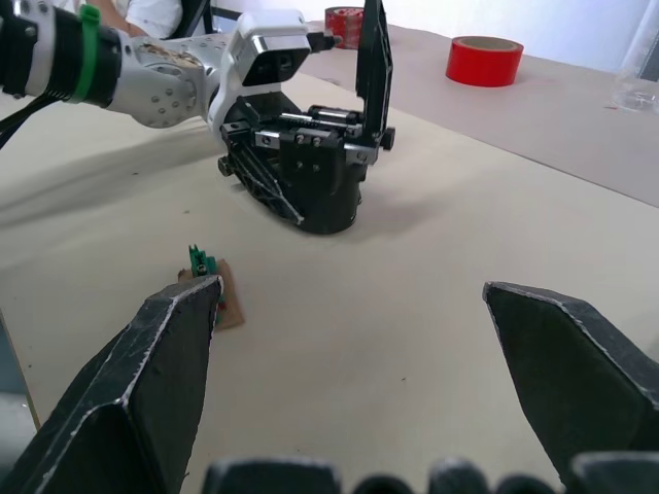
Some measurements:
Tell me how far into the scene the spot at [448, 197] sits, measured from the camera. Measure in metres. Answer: Approximately 0.31 m
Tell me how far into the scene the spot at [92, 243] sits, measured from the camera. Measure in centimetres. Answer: Approximately 26 cm
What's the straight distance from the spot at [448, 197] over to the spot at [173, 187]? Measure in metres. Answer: Approximately 0.21 m
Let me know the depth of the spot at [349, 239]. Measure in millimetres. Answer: Approximately 265 mm
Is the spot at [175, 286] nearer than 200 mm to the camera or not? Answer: Yes
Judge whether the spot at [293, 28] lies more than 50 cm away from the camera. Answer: No
